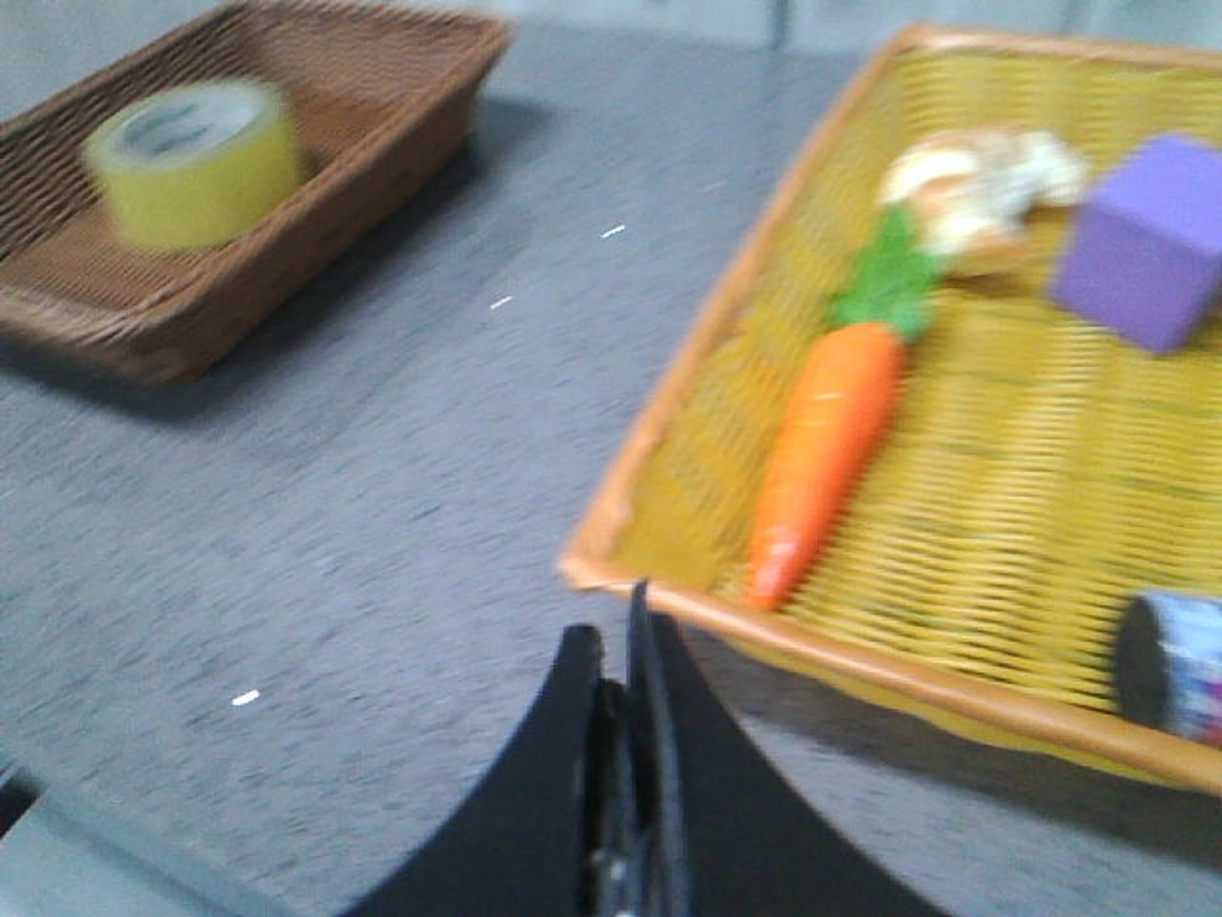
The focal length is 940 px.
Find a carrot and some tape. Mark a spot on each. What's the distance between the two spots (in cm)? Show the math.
Carrot: pixel (837, 411), depth ≈ 36.7 cm
Tape: pixel (197, 161), depth ≈ 51.2 cm
Offset in the image plane ≈ 34.0 cm
Depth offset = 51.2 - 36.7 = 14.5 cm
Distance = √(offset in the image plane² + depth offset²) = √(34.0² + 14.5²) = 37.0 cm
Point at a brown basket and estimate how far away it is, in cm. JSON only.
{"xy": [379, 81], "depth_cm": 66.0}
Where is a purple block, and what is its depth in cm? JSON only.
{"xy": [1142, 256], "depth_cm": 39.4}
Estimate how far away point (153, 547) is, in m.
0.400
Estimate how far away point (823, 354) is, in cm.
38.8
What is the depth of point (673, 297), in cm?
49.6
